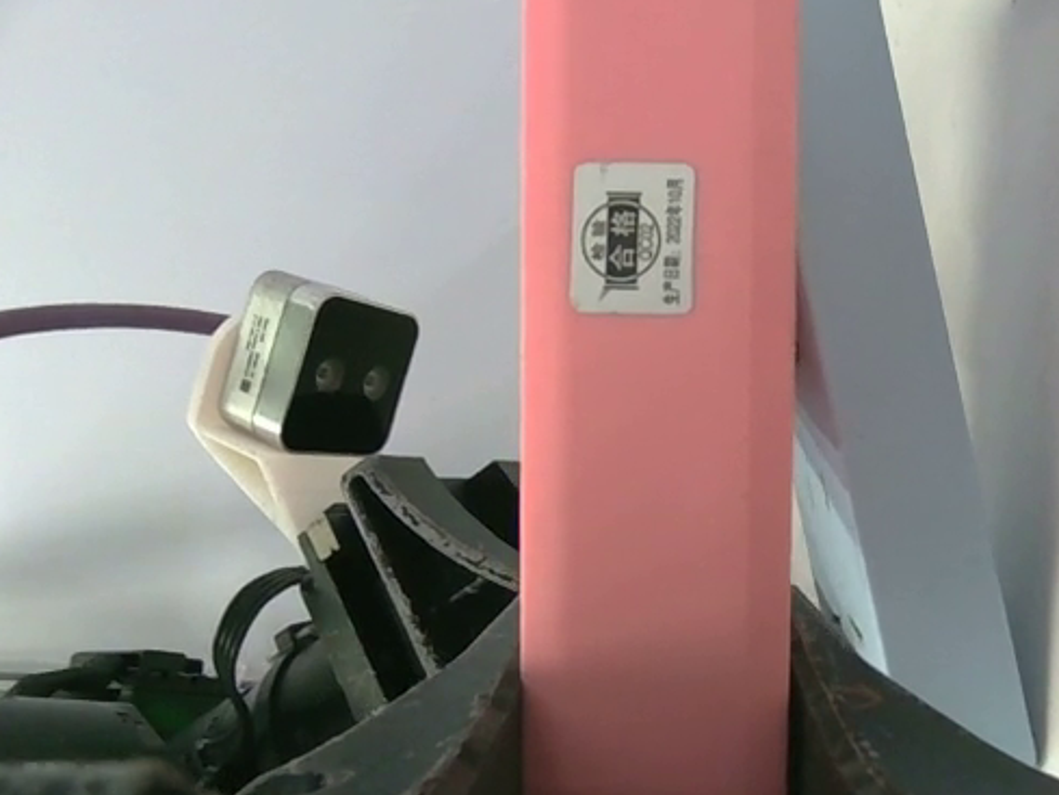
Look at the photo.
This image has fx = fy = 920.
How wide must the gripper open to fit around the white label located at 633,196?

0.013 m

